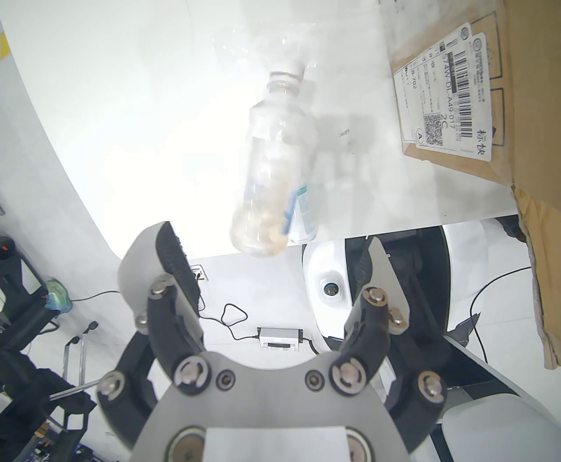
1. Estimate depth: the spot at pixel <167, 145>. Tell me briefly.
It's roughly 28.8 cm from the lens.
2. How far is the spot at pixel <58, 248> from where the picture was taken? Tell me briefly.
Estimated at 123.4 cm.
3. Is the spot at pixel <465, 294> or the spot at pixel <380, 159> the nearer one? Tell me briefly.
That's the spot at pixel <380, 159>.
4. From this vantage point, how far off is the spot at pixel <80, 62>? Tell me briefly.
I'd say 24.8 cm.
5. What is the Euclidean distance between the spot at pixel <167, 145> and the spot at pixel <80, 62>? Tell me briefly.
Close to 15.4 cm.
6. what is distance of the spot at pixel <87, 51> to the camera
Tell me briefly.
It's 24.2 cm away.
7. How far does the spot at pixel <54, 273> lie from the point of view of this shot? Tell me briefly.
133.8 cm or so.
